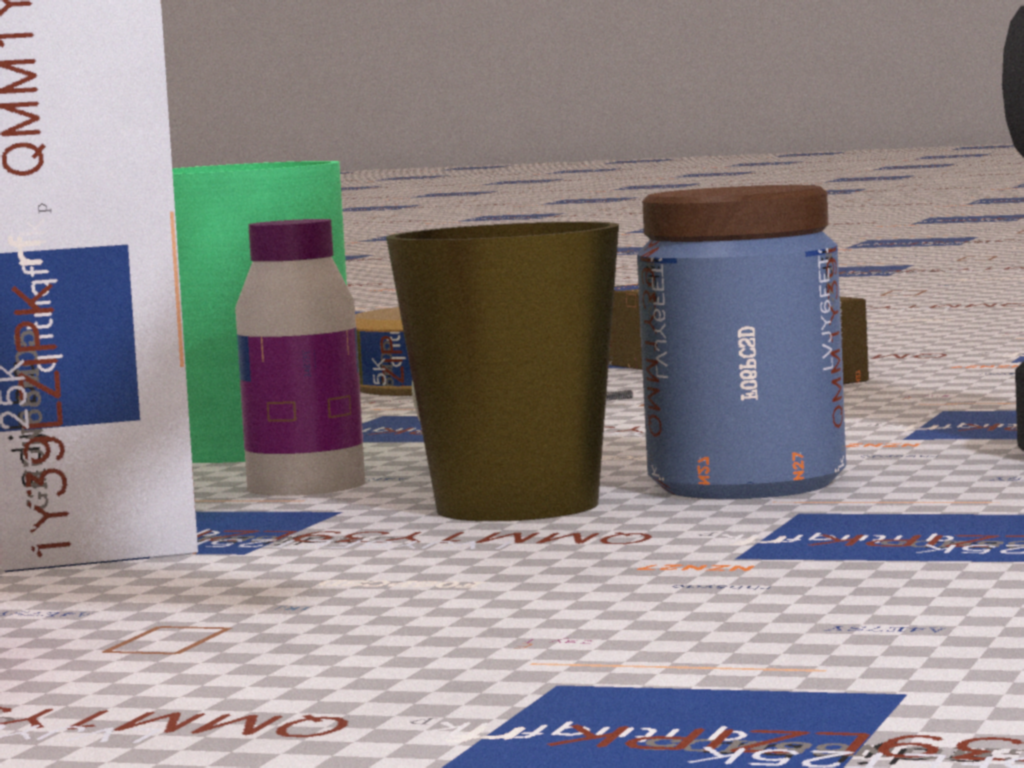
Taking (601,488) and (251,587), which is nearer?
(251,587)

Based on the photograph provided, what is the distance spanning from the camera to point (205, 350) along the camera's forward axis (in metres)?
1.09

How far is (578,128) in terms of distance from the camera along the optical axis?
13.258 feet

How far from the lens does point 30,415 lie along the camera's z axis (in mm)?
869

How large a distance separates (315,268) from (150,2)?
0.16 metres

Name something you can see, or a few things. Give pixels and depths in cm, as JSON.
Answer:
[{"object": "cup", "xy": [509, 362], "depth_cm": 90.5}, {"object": "jar", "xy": [741, 342], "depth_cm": 92.5}]

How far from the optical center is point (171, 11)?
4.23m

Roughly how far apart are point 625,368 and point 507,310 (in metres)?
0.45

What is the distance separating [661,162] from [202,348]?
2786 mm

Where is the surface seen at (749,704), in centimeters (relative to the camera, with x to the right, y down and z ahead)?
(5.5, 7.4, 64.4)

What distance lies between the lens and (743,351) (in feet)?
3.04

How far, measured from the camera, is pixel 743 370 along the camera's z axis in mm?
926

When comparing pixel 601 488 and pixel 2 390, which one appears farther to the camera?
pixel 601 488

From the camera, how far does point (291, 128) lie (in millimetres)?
4191

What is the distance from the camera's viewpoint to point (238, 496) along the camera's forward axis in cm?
100.4

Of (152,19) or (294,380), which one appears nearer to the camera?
(152,19)

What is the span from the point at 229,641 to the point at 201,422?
1.159 ft

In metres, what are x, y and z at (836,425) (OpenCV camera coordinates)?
(0.110, 0.014, 0.946)
